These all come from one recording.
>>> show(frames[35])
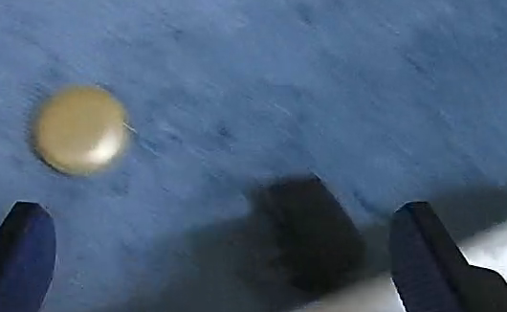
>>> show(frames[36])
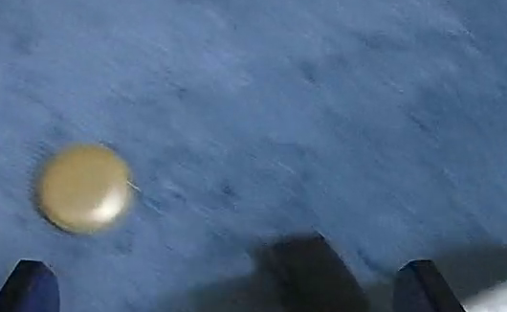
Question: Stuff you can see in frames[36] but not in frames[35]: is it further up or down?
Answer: Up

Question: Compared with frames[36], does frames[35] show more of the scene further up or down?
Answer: Down

